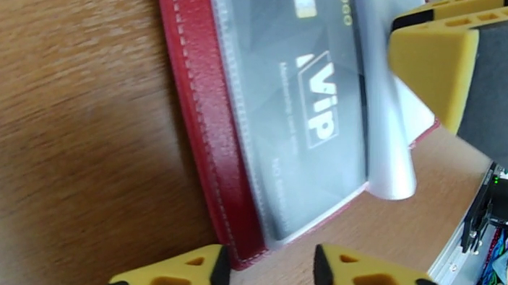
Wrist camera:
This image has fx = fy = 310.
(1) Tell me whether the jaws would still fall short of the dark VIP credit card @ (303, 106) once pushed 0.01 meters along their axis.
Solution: Yes.
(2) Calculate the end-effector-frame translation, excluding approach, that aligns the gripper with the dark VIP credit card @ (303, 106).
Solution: Right 0.01 meters, up 0.04 meters.
